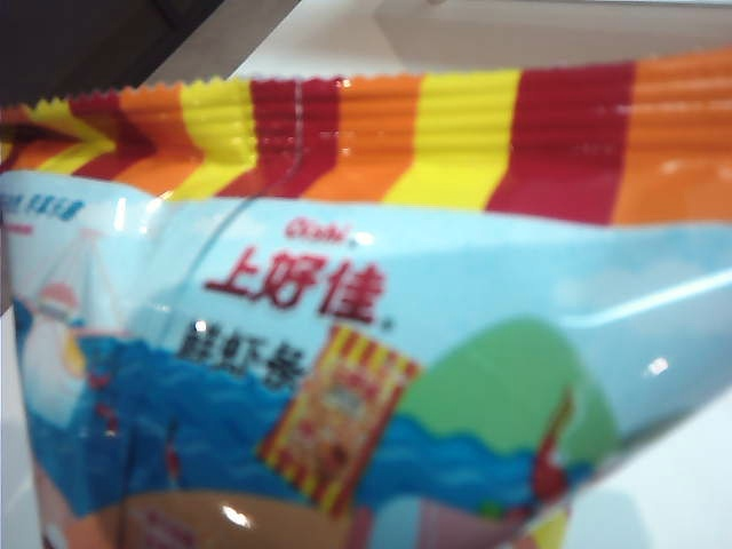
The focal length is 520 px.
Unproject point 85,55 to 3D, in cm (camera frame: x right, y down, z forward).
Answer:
(-124.6, -94.3, 226.4)

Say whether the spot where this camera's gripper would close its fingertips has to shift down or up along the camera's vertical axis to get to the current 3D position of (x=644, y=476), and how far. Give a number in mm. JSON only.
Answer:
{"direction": "down", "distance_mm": 57}

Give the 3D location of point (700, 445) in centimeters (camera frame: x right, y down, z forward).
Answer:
(15.0, 7.9, 23.9)

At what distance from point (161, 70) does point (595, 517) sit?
2.688m

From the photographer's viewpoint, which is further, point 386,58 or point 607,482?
point 386,58

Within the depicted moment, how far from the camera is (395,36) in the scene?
1.716 feet

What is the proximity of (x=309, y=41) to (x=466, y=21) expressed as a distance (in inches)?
7.26

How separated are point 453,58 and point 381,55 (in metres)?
0.083

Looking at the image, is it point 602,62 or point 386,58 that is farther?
point 386,58

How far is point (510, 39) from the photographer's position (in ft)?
1.476

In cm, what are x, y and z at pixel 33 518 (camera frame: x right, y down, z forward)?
(-23.8, 17.3, 36.4)

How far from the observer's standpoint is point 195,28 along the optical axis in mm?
2582

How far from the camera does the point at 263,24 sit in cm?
232.0

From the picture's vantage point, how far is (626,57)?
0.387 m

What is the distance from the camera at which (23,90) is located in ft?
6.919

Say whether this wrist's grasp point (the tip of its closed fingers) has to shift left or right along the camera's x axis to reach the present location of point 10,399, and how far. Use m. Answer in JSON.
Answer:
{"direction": "left", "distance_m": 0.299}

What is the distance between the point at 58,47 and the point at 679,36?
249.6 centimetres

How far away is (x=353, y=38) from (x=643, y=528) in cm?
50.1

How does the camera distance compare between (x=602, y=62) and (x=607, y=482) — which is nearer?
(x=607, y=482)

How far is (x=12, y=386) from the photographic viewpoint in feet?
1.486

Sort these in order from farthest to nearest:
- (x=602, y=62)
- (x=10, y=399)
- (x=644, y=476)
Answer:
(x=10, y=399)
(x=602, y=62)
(x=644, y=476)

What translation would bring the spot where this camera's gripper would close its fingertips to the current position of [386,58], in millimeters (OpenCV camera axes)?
(22, -244, 410)

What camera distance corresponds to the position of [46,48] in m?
2.148

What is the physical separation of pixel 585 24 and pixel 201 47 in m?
2.380

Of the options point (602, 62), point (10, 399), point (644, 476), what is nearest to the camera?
point (644, 476)

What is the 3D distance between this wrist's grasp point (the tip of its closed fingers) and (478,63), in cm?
42.5

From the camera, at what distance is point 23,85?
2.107 m
